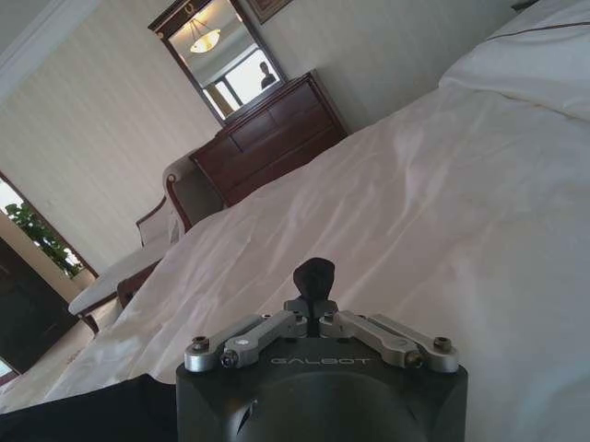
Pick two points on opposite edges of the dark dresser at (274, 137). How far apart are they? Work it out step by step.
Actual size ≈ 110.7 cm
Edges: (211, 180), (328, 102)
Apparent size = √((328 - 211)² + (180 - 102)²) = 141 px
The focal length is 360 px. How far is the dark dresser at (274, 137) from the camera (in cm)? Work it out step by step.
Distance from the camera = focal length · actual size / apparent size = 360 · 110.7 / 141 = 282.6 cm
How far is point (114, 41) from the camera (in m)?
3.013
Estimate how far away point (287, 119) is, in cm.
264.0
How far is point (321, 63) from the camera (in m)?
2.892
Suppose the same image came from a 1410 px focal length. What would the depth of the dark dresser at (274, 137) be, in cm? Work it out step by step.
Distance from the camera = focal length · actual size / apparent size = 1410 · 110.7 / 141 = 1107.0 cm
